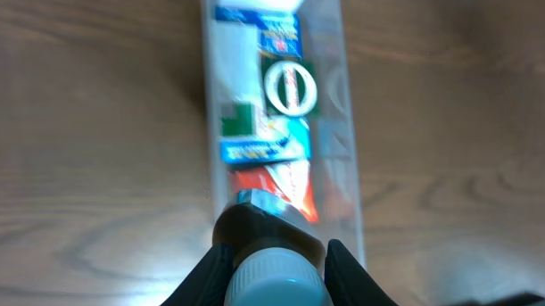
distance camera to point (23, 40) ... 11.2 in
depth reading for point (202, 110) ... 13.2 in
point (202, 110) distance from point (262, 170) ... 4.0 in
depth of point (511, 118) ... 19.8 in
